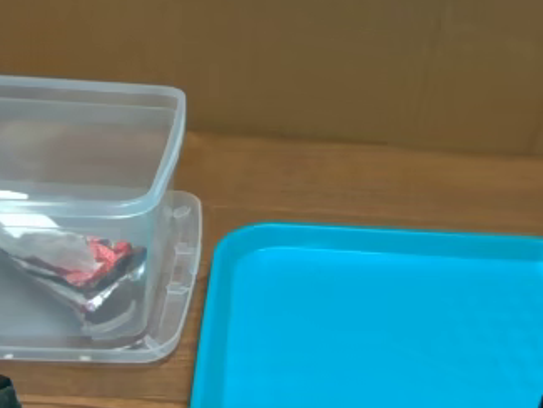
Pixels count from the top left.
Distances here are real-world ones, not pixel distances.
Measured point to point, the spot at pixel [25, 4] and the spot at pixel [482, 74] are 46.8 cm apart.
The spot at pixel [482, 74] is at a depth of 57.5 cm.
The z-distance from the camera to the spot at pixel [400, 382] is 31.5 cm.
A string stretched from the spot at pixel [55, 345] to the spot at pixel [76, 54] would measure 34.4 cm.
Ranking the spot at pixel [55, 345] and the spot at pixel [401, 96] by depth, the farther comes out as the spot at pixel [401, 96].
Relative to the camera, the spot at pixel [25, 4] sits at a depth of 53.4 cm.
